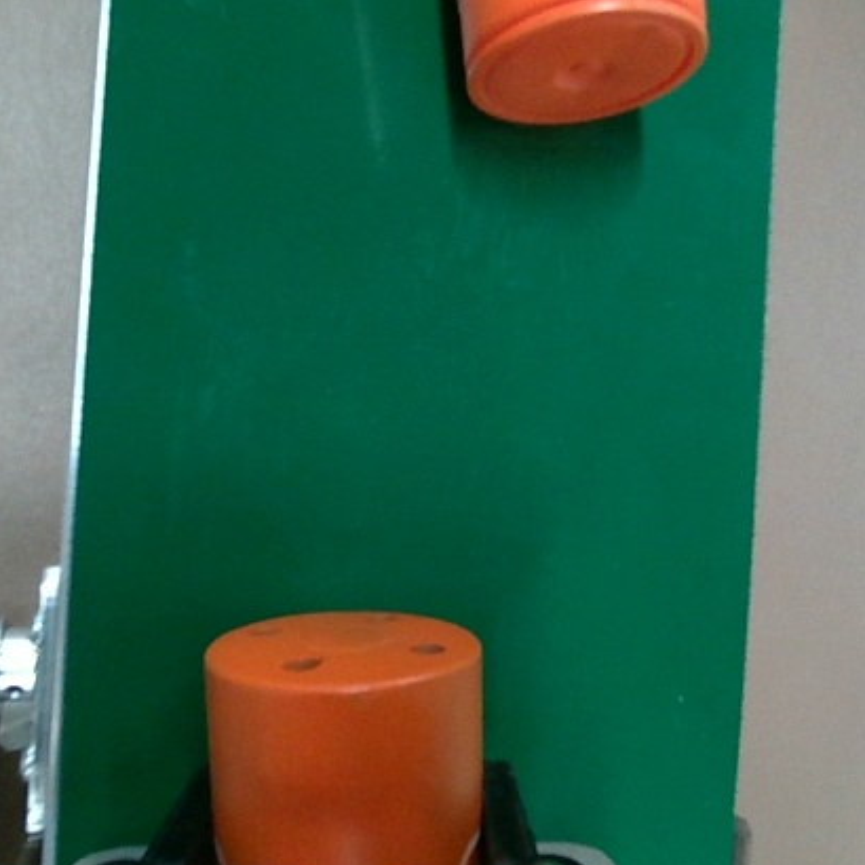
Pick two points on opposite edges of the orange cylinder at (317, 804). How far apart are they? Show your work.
True size ≈ 4.0 cm
Edges: (214, 806), (480, 801)
Size in pixels = √((480 - 214)² + (806 - 801)²) = 266 px
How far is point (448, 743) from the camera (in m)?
0.118
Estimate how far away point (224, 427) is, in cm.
15.4
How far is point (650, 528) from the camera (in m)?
0.180
